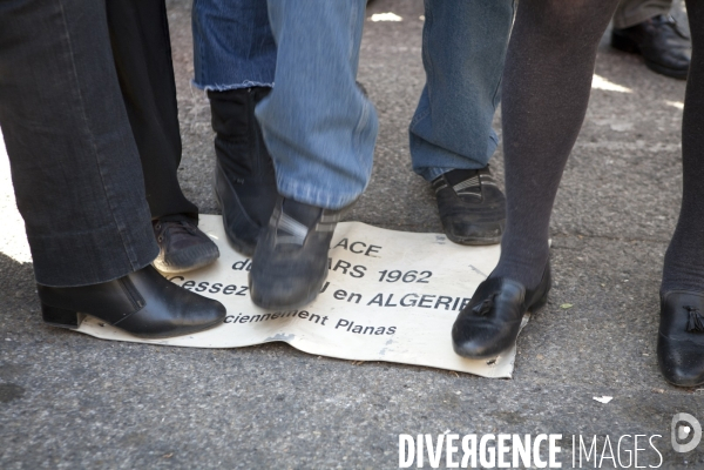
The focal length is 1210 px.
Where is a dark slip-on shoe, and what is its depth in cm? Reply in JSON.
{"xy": [496, 316], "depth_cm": 176.9}
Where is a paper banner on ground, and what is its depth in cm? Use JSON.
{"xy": [353, 300], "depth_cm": 192.0}
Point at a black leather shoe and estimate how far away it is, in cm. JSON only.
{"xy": [133, 306], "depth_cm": 179.6}
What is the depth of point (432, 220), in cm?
219.6
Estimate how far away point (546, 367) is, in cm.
178.1
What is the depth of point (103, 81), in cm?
170.2
